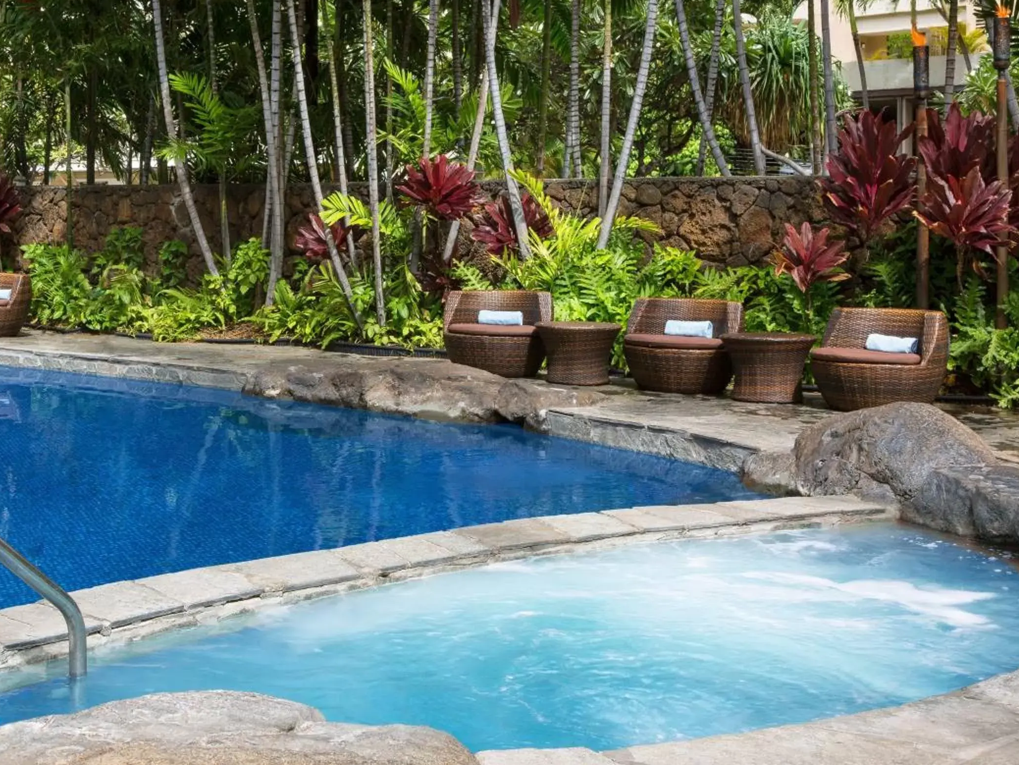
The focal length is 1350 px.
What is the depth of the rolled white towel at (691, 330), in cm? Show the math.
Edge pixels: (664, 325), (713, 330)
True span ≈ 34.8 cm
Apparent span = sqrt((713 - 664)^2 + (330 - 325)^2) = 49 px
Depth = focal length * true span / apparent span = 1350 * 34.8 / 49 = 958.8 cm
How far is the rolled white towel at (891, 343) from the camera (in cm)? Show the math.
Edge pixels: (865, 341), (918, 347)
True span ≈ 34.3 cm
Apparent span = sqrt((918 - 865)^2 + (347 - 341)^2) = 53 px
Depth = focal length * true span / apparent span = 1350 * 34.3 / 53 = 873.7 cm
